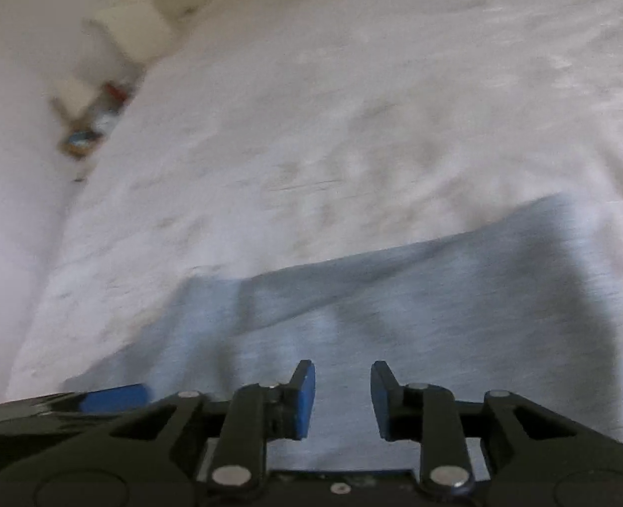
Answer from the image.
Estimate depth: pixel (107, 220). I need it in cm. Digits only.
67.6
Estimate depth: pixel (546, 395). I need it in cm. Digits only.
15.7
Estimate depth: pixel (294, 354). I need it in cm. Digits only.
25.8
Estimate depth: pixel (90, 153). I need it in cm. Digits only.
169.2
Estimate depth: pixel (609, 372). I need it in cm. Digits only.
14.3
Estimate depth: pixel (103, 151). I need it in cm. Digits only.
104.5
